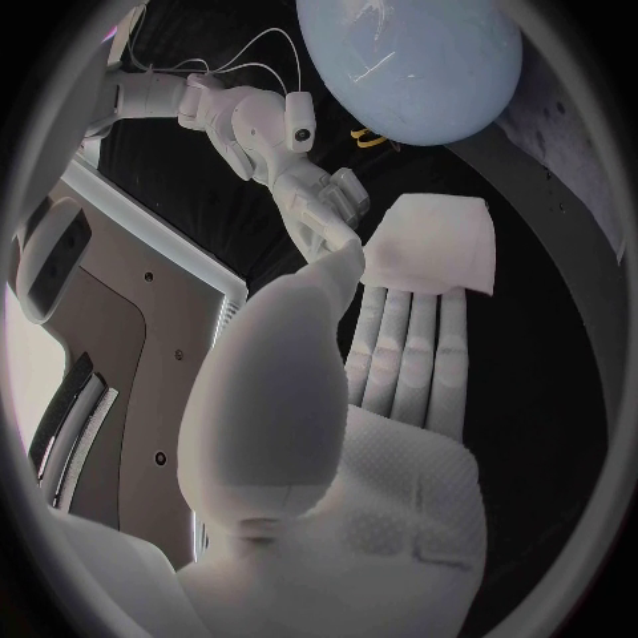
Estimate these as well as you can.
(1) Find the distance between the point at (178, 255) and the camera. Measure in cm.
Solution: 114.4 centimeters
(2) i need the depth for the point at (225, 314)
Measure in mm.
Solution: 1419 millimeters
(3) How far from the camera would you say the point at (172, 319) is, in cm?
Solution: 107.9 centimeters
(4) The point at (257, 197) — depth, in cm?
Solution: 104.3 centimeters
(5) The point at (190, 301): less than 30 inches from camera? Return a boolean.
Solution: false
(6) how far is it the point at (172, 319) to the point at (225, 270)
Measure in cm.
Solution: 58.0 centimeters
